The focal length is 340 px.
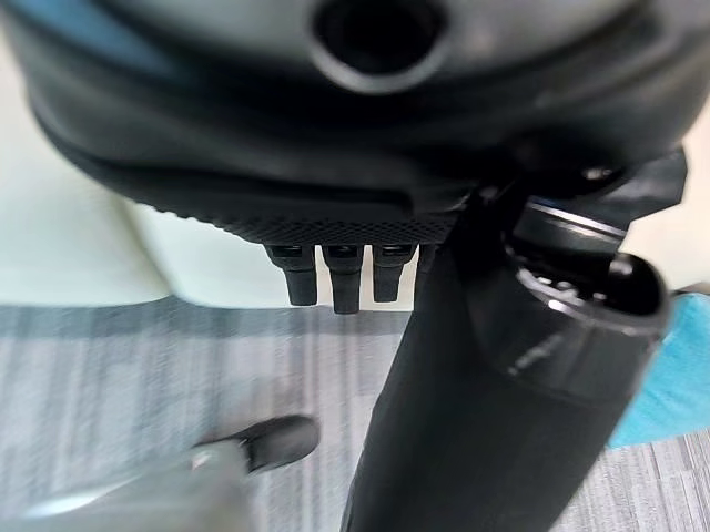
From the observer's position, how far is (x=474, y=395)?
0.234 feet

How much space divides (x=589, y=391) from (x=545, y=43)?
0.062 m

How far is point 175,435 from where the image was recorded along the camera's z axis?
0.539m

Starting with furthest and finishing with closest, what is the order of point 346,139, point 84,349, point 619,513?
point 619,513, point 84,349, point 346,139

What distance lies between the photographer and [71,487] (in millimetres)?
490

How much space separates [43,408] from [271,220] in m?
0.663

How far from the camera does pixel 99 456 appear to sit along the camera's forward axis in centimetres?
50.8

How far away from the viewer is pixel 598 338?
61 mm

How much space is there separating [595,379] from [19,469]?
2.423 ft

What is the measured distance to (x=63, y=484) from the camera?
1.601 ft

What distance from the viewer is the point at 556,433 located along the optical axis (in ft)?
0.230

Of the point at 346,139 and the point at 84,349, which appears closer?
the point at 346,139

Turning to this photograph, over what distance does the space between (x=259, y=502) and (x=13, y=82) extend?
0.602 metres

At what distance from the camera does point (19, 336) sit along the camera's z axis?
0.506 m

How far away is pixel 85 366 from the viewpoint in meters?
0.525

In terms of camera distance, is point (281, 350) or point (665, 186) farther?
point (281, 350)

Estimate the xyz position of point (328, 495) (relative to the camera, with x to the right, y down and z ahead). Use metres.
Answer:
(-0.074, 0.378, 0.584)

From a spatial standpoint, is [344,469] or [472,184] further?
[344,469]

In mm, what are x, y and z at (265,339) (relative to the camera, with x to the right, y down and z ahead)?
(-190, 109, 603)

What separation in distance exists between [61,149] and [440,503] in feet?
0.375

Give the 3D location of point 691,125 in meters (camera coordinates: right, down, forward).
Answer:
(0.062, -0.030, 0.064)

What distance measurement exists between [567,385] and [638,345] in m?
0.015

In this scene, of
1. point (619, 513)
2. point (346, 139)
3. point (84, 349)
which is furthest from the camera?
point (619, 513)
